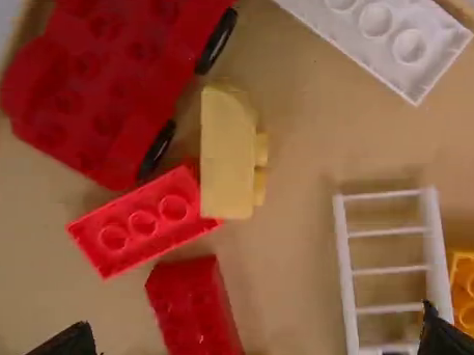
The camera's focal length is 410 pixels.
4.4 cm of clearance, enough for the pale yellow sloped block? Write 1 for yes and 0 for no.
1
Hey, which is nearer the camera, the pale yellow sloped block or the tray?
The pale yellow sloped block.
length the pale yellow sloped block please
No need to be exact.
5 cm.
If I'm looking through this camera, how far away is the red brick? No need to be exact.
18 cm.
